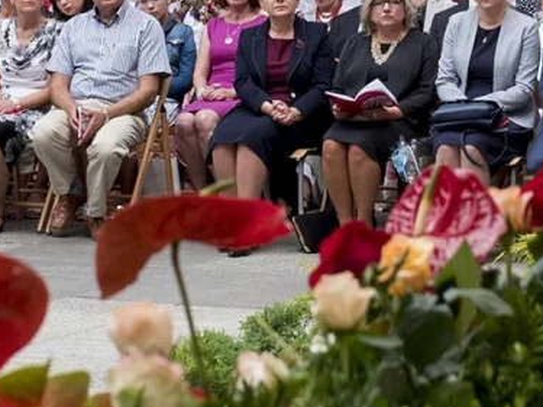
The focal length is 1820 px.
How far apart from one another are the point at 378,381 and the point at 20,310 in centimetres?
48

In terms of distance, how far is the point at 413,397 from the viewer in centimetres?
235

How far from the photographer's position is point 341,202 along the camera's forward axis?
35.8ft

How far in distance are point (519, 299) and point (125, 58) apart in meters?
9.34

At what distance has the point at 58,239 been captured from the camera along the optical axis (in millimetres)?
11709

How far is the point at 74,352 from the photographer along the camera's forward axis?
7.29m

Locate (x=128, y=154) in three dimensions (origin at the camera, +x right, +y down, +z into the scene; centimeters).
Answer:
(-92, -32, 1168)

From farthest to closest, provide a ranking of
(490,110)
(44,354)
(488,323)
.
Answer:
(490,110) → (44,354) → (488,323)

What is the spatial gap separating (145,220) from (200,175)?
1012 centimetres

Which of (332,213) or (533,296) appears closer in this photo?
(533,296)

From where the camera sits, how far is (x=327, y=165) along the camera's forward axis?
10899 millimetres

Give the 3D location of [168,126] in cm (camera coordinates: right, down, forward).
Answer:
(-68, -51, 1209)

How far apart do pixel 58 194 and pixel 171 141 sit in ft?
2.97

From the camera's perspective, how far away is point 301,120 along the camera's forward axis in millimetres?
11412

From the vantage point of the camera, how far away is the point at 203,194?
2142 mm

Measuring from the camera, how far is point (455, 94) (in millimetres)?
10816

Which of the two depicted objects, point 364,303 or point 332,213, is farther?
point 332,213

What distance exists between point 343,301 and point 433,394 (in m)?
0.24

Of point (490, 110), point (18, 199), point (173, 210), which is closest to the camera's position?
point (173, 210)

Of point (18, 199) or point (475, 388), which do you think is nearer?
point (475, 388)

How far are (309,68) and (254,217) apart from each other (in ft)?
30.7

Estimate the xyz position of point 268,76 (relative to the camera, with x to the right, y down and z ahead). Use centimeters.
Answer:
(-2, -81, 1154)

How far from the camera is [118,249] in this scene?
2147 mm
